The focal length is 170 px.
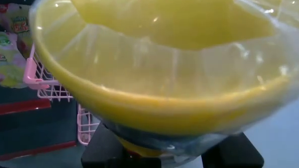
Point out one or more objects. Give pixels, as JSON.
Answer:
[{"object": "yellow plastic lid", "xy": [164, 71]}]

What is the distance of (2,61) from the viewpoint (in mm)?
512

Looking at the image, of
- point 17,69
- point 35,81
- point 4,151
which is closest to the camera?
point 35,81

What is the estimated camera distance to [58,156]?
899 millimetres

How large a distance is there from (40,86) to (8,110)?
311 millimetres

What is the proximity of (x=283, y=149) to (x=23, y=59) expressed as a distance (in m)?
1.541

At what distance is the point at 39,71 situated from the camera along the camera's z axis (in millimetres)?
435

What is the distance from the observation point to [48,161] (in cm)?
88.4

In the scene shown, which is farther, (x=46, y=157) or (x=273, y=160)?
(x=273, y=160)

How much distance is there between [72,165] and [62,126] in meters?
0.220

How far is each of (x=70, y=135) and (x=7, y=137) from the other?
306 mm

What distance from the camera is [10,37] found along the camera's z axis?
1.566 ft

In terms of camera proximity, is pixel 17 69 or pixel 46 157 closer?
pixel 17 69

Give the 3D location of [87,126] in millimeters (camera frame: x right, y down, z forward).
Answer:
(-354, 248, 951)

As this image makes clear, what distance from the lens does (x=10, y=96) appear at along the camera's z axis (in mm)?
578

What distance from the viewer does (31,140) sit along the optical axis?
86.1 centimetres

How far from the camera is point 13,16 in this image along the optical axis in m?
0.561

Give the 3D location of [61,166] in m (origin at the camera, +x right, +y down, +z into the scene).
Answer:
(-0.476, 0.444, 0.886)
